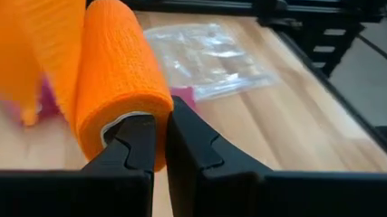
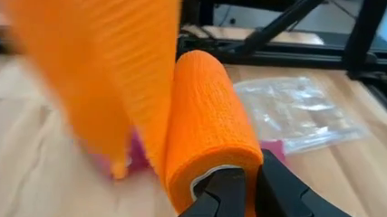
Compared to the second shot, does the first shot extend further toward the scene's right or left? right
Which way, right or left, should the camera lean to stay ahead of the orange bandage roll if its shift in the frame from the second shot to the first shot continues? left
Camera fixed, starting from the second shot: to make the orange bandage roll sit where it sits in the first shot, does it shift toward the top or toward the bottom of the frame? toward the top
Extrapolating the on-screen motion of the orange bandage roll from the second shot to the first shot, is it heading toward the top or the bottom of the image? the top
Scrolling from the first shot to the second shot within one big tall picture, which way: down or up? up
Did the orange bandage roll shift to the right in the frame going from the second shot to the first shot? no
